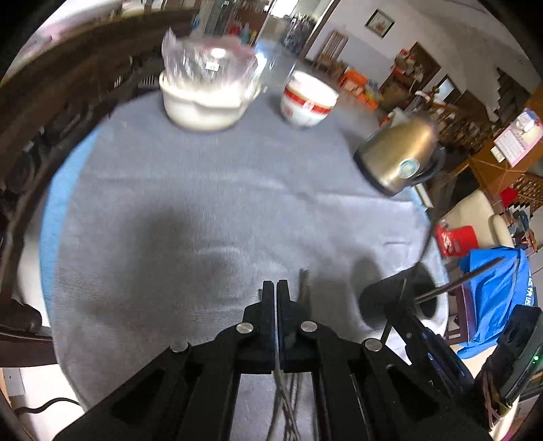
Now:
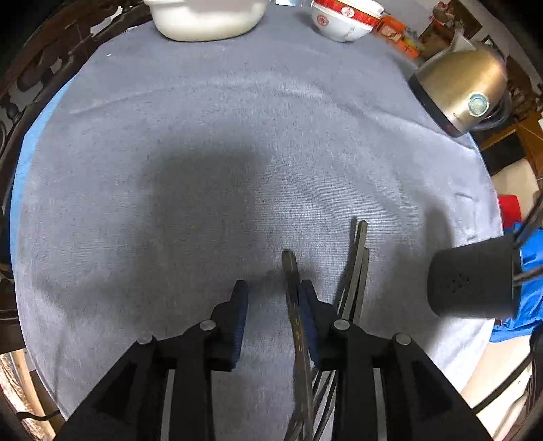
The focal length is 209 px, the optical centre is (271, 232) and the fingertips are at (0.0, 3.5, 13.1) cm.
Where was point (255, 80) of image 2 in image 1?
[238, 177]
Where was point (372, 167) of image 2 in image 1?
[315, 235]
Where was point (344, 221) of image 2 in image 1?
[295, 271]
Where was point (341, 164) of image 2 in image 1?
[294, 235]
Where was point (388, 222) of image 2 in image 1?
[326, 270]
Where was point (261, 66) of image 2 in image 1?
[242, 163]
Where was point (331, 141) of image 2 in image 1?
[287, 221]
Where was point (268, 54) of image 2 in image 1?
[247, 150]
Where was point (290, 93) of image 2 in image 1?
[261, 186]
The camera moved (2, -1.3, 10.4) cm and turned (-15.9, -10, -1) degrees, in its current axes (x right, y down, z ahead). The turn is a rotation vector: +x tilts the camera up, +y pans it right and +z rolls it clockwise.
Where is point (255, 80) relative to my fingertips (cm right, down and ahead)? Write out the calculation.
Match in image 1: (238, 177)
Lens distortion: too large to triangulate
Estimated depth ~ 16.6 cm
Right of the camera ~ -1.5 cm
Down from the camera ~ -15.1 cm
From the fingertips = (right, down, depth) - fingertips = (-1.5, -15.1, 16.6) - (0.0, 3.5, 13.1) = (-1.5, -18.6, 3.5) cm
Is that point where the fingertips would close? no
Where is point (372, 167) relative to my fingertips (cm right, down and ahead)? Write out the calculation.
Match in image 1: (315, 235)
Lens distortion: too large to triangulate
Estimated depth ~ 17.0 cm
Right of the camera ~ 9.3 cm
Down from the camera ~ -6.0 cm
From the fingertips = (right, down, depth) - fingertips = (9.3, -6.0, 17.0) - (0.0, 3.5, 13.1) = (9.3, -9.5, 3.9) cm
Is that point where the fingertips would close? no
